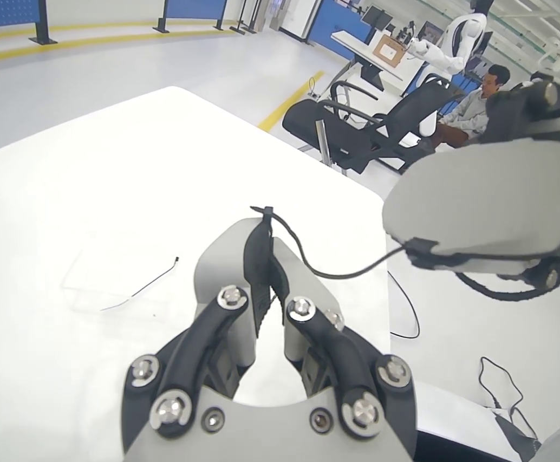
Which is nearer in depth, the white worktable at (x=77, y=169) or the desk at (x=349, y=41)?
white worktable
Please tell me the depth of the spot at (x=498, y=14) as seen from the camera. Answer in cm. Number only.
425
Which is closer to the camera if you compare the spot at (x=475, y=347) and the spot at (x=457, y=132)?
spot at (x=475, y=347)
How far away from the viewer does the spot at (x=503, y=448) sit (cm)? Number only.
60
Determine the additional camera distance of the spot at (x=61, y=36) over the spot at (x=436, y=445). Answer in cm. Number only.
116
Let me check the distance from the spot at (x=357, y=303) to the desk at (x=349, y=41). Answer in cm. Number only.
213
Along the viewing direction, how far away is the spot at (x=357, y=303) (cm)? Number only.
39
